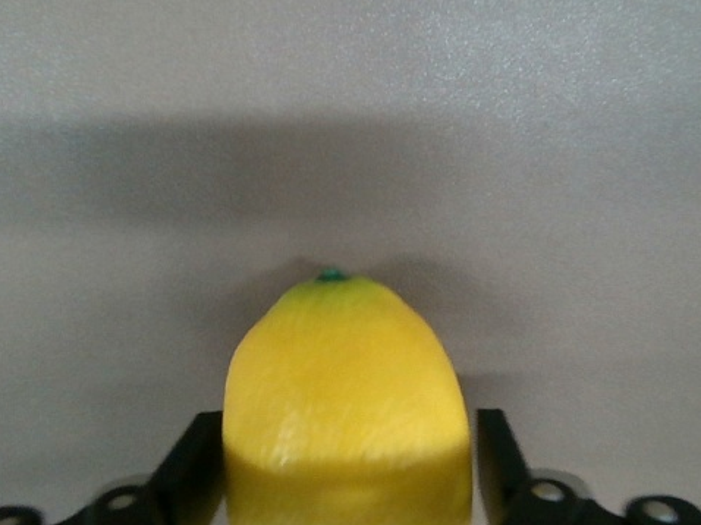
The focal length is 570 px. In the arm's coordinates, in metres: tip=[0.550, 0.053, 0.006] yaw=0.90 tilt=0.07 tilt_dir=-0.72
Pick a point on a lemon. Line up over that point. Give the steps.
Lemon: at (346, 421)
Where the gripper would land: (350, 431)
Offset right in the image ≈ 0.002 m
Offset up in the image ≈ 0.026 m
Image right, in the arm's axes = (cos(yaw), sin(yaw)) = (cos(0.90), sin(0.90)) = (0.622, 0.783)
Image up, in the arm's axes = (-sin(yaw), cos(yaw)) = (-0.783, 0.622)
Move = offset right × image right + offset up × image up = 0.002 × (0.622, 0.783) + 0.026 × (-0.783, 0.622) = (-0.019, 0.018) m
Target = tip + move = (0.550, 0.053) + (-0.019, 0.018) = (0.531, 0.071) m
Length of the move = √((-0.019)² + 0.018²) = 0.026 m
Lined up before the move (within 0.02 m)? 0.026 ≥ 0.02, so no
